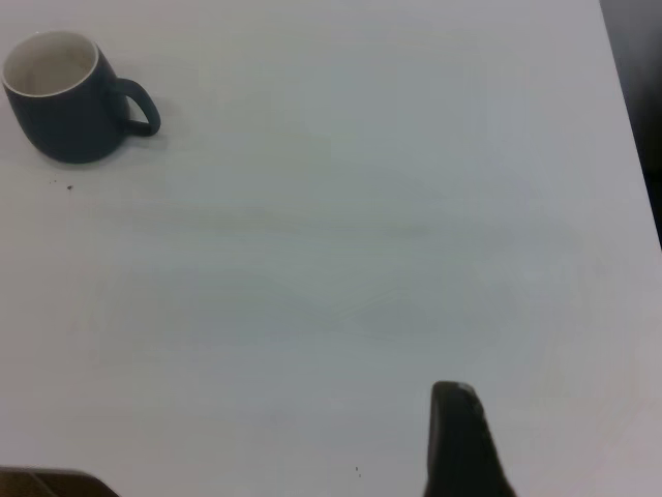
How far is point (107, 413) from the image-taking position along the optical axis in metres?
0.470

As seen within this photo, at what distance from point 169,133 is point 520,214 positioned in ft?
1.101

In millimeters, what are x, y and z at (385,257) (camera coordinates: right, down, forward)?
(51, 3, 534)

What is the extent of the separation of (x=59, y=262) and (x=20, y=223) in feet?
0.192

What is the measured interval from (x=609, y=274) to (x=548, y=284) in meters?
0.052

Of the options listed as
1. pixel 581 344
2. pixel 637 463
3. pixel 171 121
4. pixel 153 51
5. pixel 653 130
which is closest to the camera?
pixel 637 463

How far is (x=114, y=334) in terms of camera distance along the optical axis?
1.647ft

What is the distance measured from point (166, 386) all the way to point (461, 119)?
0.366 m

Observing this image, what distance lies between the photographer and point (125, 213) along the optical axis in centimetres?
56.0

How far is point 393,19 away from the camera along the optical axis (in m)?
0.683

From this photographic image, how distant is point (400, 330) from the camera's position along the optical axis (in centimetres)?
49.9

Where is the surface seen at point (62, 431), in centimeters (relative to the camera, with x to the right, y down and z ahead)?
(-19.2, 13.0, 46.5)

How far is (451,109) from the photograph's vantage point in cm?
61.7

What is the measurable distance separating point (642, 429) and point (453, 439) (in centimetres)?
42.5

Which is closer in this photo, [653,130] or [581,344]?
[581,344]

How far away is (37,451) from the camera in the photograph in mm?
457

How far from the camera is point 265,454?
454 mm

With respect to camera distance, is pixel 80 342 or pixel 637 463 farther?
pixel 80 342

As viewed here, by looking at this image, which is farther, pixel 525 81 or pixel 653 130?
pixel 653 130

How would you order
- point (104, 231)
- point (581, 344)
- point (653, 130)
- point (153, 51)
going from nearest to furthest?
point (581, 344)
point (104, 231)
point (153, 51)
point (653, 130)

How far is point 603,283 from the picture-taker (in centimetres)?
51.8

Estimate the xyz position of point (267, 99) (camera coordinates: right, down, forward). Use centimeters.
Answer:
(-5.8, -15.3, 62.7)

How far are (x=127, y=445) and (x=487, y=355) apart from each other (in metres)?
0.276
